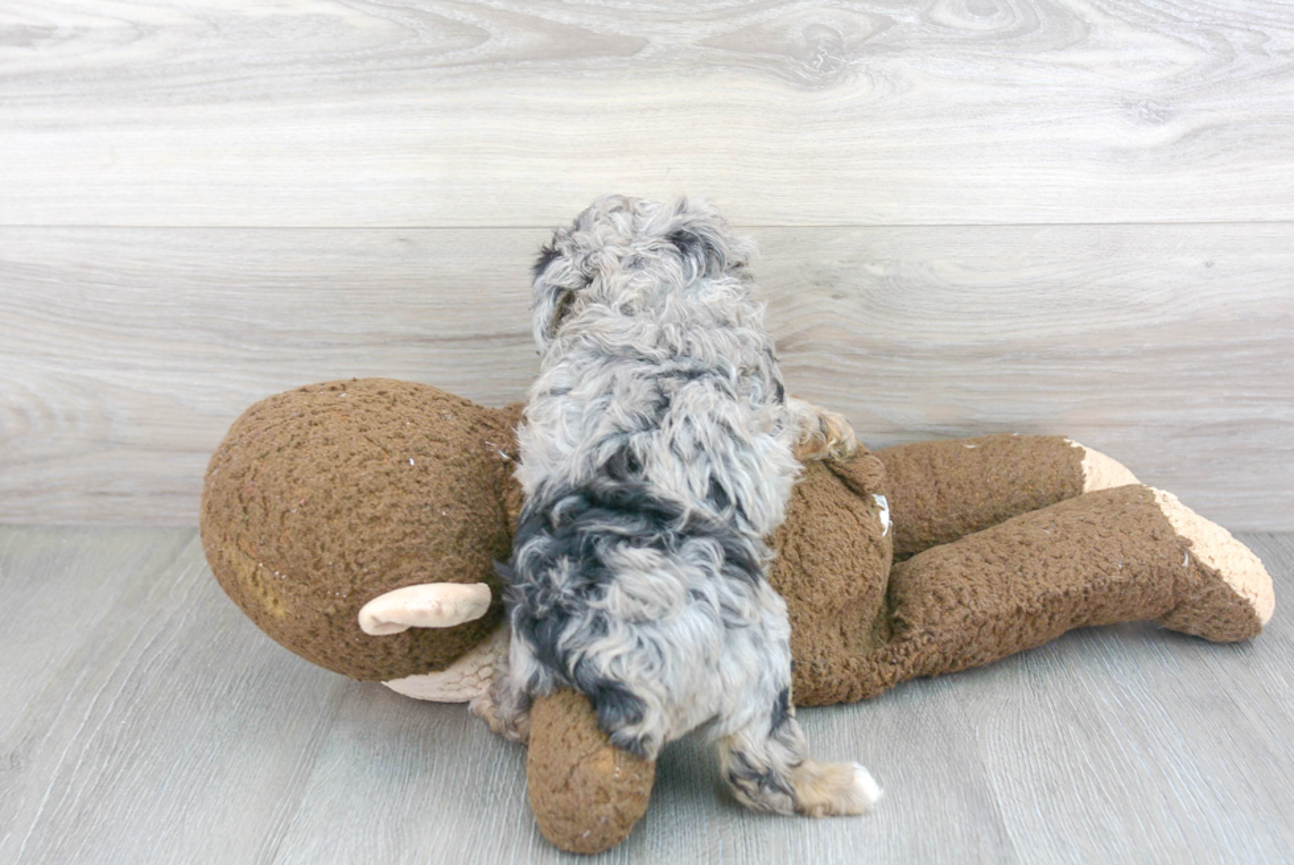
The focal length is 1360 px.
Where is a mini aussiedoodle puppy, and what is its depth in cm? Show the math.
Position in the image: (662, 502)
Opposite edges: (619, 196), (746, 803)
Size in pixels = √((746 − 619)² + (803 − 196)²) = 620 px
True size ≈ 30.1 cm
Distance from the camera = focal length × true size ÷ size in pixels = 1360 × 30.1 ÷ 620 = 66.0 cm
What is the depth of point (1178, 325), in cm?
86.2
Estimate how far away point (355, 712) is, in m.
0.761
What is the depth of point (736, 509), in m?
0.664
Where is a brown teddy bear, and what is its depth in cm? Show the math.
Position in the image: (448, 506)
Opposite edges: (210, 553), (1264, 577)
Size in pixels = √((1264 − 210)² + (577 − 553)²) = 1054 px
True size ≈ 56.6 cm
Distance from the camera = focal length × true size ÷ size in pixels = 1360 × 56.6 ÷ 1054 = 73.0 cm
